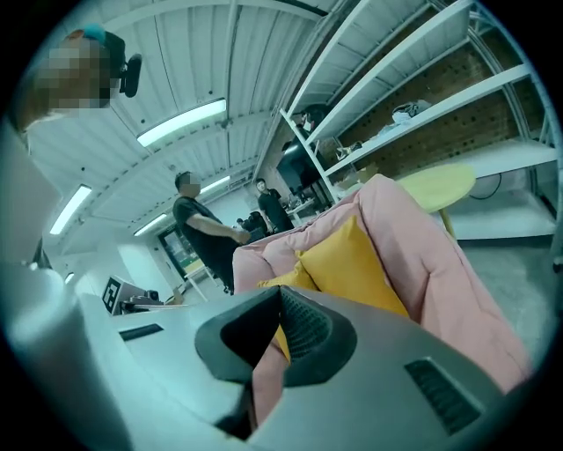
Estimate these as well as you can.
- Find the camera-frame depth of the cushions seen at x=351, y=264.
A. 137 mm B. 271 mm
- B.
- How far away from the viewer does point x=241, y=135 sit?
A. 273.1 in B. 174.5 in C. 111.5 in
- C.
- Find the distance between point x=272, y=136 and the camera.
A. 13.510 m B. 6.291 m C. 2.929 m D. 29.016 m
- C.
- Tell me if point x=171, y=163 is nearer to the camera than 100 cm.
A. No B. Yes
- A.
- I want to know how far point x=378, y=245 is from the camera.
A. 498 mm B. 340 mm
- B.
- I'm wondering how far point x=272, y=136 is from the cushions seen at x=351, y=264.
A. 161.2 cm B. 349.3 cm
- B.
